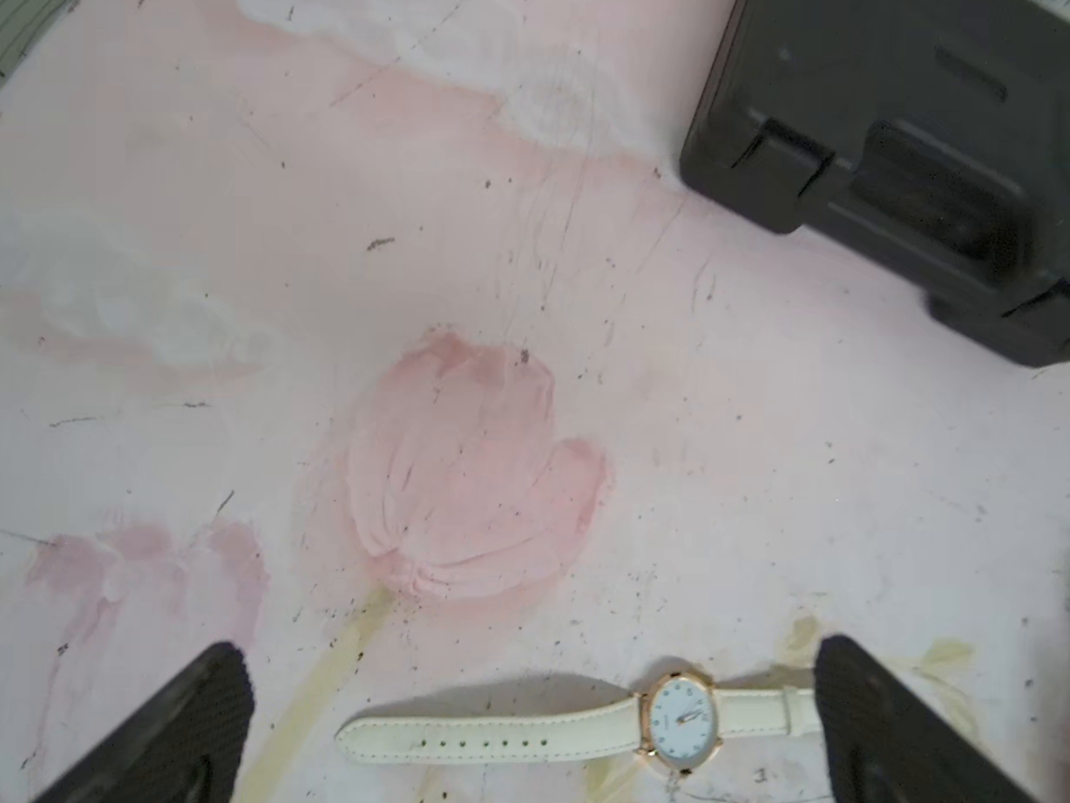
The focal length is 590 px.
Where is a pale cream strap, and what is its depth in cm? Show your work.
Position in the image: (604, 732)
Opposite edges: (343, 748), (639, 725)
Size in pixels = √((639 - 343)² + (748 - 725)²) = 297 px
Physical size ≈ 11.1 cm
Distance = focal length × physical size / size in pixels = 590 × 11.1 / 297 = 22.1 cm
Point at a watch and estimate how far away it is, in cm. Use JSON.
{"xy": [673, 721], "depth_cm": 23.4}
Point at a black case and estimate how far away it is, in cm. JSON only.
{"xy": [911, 114], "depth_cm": 28.3}
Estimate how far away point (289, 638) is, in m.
0.215
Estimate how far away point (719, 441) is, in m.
0.277
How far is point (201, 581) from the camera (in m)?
0.215
